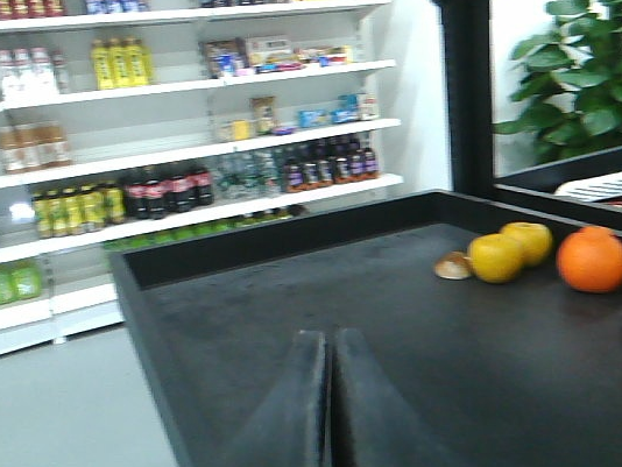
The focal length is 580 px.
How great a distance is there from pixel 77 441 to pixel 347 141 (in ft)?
6.252

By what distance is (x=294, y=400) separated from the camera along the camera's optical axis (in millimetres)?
88

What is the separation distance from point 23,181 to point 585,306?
2248mm

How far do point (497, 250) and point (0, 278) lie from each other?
7.521 feet

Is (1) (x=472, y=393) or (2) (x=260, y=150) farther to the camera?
(2) (x=260, y=150)

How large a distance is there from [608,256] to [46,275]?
2529 mm

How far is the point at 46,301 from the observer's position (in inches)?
100.12

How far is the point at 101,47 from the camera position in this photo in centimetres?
245.2

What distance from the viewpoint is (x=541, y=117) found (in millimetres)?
2637

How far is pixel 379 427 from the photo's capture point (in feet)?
0.262

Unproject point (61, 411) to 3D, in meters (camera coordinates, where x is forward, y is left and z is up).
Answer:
(1.936, 0.821, -0.588)

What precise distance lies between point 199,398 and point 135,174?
2.230 m

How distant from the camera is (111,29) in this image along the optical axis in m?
2.599

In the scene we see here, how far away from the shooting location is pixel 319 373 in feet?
0.316

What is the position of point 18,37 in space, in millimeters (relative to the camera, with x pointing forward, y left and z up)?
(2469, 1230, 824)

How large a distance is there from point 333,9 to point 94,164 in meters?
1.349

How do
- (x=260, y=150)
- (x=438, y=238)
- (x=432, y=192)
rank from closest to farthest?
(x=438, y=238) < (x=432, y=192) < (x=260, y=150)

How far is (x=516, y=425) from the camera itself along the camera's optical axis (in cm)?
56.0

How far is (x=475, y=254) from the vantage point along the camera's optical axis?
90.4 cm

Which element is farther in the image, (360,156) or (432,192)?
(360,156)

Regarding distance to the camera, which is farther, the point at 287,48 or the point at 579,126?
the point at 287,48

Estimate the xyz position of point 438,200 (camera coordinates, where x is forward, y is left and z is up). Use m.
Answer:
(1.263, -0.281, 0.072)

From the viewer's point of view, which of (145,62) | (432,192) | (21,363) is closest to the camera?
(432,192)
